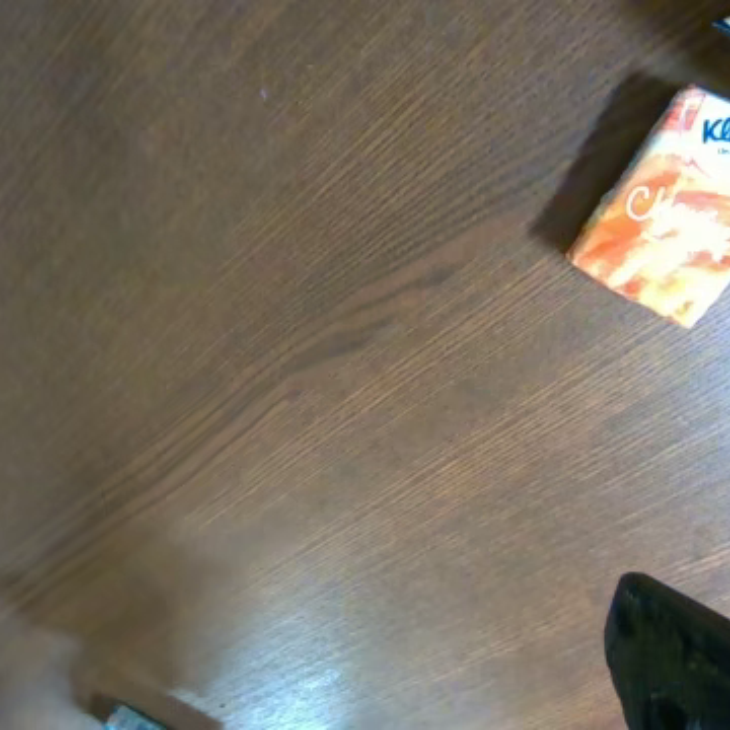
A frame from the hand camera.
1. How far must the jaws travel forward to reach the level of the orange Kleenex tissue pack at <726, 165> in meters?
0.170 m
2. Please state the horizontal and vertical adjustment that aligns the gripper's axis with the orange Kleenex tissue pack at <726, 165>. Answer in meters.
0.154 m to the right, 0.039 m up
